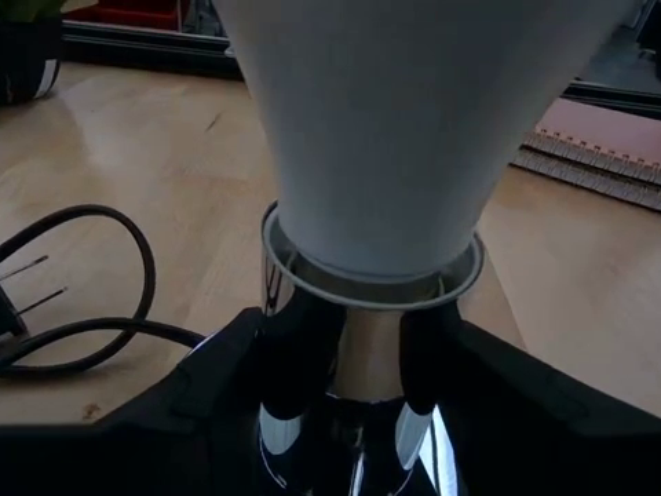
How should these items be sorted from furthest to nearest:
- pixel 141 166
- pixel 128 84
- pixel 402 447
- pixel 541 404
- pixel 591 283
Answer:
pixel 128 84 > pixel 141 166 > pixel 591 283 > pixel 402 447 > pixel 541 404

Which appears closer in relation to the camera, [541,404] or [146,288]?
[541,404]

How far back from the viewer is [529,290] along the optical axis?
0.671 ft

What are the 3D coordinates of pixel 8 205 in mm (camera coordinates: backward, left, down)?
(-204, 154, -20)

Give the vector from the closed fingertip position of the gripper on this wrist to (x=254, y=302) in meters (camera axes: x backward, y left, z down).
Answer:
(-0.065, 0.034, 0.002)

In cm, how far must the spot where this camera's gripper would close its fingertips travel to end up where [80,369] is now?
9.1

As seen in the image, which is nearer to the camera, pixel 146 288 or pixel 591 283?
pixel 146 288

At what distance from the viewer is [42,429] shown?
35mm

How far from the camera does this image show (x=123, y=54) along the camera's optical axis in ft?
1.274

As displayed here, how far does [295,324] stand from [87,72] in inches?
15.38

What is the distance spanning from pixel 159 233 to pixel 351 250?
0.153 metres

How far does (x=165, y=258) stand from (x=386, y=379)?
131mm

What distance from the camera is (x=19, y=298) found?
0.159m

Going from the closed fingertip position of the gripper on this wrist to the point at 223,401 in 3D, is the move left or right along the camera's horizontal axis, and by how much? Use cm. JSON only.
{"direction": "left", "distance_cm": 2.0}

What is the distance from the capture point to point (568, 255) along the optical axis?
0.232 m

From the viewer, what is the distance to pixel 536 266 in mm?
221

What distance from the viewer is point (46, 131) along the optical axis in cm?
27.3

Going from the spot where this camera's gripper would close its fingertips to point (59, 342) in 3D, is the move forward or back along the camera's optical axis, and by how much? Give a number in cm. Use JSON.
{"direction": "forward", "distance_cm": 3.6}

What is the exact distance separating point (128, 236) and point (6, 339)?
2.67 inches

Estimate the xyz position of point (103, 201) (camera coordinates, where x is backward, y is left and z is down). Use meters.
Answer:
(-0.218, 0.114, -0.023)

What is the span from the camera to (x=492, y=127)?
0.058 m

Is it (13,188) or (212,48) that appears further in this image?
(212,48)

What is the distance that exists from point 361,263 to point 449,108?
0.101 feet

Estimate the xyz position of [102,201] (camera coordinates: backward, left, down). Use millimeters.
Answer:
(-218, 115, -23)

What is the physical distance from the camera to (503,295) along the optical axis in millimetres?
199

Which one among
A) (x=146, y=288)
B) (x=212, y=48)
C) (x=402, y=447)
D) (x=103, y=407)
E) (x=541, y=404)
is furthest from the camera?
(x=212, y=48)

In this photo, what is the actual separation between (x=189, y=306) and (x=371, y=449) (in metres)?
0.098
